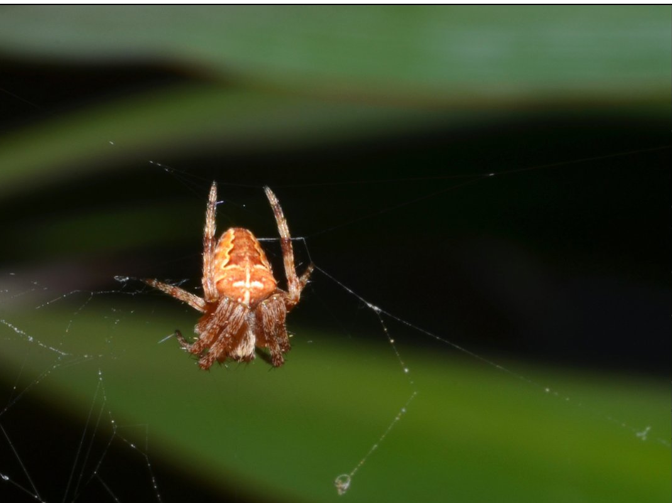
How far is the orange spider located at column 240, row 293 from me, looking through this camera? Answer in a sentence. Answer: The depth is 0.049 m.
